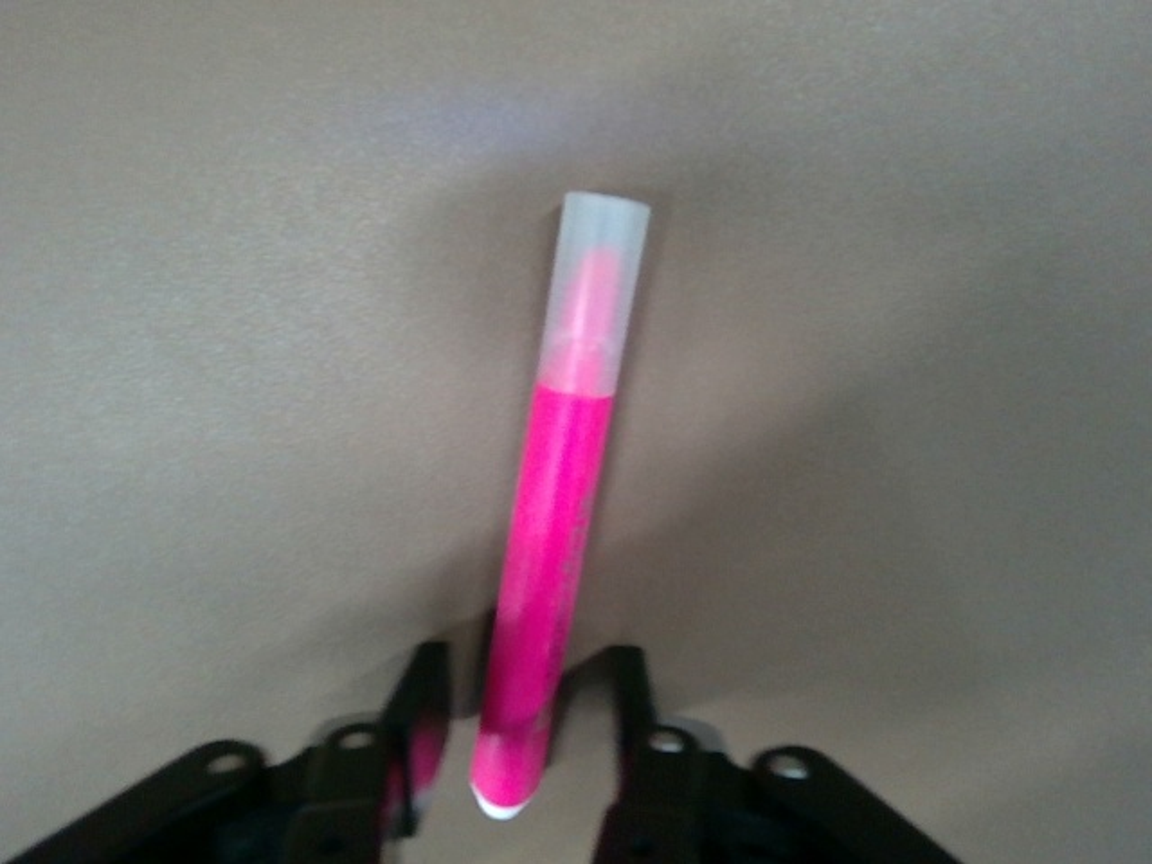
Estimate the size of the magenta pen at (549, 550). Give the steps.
Real size: about 13.1 cm
Edge pixels: (505, 817), (608, 196)
Size in pixels = sqrt((608 - 505)^2 + (817 - 196)^2) = 629 px
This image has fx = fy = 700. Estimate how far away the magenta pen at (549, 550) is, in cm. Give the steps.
Depth = focal length * real size / size in pixels = 700 * 13.1 / 629 = 14.6 cm
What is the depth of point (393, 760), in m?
0.12
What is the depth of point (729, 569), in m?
0.15
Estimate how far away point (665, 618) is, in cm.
15.3
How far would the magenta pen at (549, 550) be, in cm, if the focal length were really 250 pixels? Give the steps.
Depth = focal length * real size / size in pixels = 250 * 13.1 / 629 = 5.2 cm
